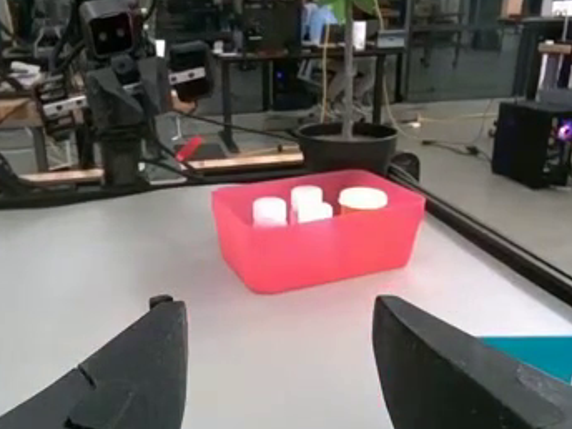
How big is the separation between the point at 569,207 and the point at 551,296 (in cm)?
295.3

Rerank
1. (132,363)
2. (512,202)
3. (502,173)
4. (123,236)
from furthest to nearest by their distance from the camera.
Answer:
(502,173) → (512,202) → (123,236) → (132,363)

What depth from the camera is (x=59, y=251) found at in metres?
0.560

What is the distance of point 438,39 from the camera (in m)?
4.925

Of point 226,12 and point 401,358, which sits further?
point 226,12

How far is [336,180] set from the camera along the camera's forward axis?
0.591 metres

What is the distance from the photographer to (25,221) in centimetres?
64.0

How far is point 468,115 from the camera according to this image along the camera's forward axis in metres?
5.102

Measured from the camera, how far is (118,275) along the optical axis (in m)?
0.510

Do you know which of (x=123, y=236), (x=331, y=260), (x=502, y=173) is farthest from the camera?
(x=502, y=173)

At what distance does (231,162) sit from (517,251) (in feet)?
1.468

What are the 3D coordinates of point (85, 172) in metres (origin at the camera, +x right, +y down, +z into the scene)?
(-0.292, -0.062, 0.766)

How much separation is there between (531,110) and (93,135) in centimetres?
328.1

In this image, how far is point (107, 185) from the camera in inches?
28.49

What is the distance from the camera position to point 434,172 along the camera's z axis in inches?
148.67

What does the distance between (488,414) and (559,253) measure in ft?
9.099

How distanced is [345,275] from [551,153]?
3.291 metres

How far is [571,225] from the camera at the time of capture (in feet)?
9.420

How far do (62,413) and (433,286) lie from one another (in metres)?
0.455

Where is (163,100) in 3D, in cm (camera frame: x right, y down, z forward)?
(-12.6, -11.7, 54.9)

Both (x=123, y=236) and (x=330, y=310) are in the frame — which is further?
(x=123, y=236)

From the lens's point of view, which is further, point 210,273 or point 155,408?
point 210,273

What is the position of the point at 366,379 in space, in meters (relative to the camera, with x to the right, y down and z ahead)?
(0.054, 0.111, 0.364)
